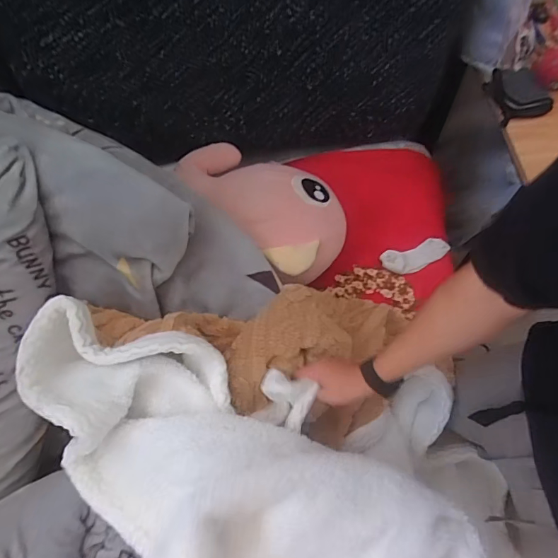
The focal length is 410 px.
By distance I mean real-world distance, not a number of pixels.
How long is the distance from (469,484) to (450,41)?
0.880 meters

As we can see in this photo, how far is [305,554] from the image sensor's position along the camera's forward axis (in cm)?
51.0

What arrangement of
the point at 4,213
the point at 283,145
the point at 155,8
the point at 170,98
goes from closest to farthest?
the point at 4,213
the point at 155,8
the point at 170,98
the point at 283,145

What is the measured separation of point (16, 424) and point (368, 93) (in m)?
0.894

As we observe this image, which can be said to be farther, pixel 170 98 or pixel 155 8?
pixel 170 98

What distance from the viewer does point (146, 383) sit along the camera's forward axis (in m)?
0.590

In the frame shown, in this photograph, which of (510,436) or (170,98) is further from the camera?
(170,98)

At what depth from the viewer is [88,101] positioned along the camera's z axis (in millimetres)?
816

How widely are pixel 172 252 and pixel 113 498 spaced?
0.359 metres

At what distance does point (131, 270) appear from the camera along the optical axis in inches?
25.12

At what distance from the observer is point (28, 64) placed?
757 mm

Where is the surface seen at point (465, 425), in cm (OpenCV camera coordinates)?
(31.9, 25.2, 67.9)

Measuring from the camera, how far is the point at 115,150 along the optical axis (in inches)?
30.48

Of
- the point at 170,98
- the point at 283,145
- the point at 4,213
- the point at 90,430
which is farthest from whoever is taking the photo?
the point at 283,145

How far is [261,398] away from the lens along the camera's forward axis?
63.4 centimetres

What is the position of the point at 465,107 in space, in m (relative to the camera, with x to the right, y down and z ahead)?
(0.639, -0.583, 1.418)

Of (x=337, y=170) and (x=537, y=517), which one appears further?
(x=337, y=170)

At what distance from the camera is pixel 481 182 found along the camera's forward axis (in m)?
1.429

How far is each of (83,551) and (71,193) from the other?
511mm

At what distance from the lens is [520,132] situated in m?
0.868

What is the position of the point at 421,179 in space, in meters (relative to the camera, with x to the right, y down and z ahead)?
(0.369, -0.254, 1.057)

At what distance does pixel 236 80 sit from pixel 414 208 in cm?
53.4

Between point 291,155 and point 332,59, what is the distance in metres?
0.248
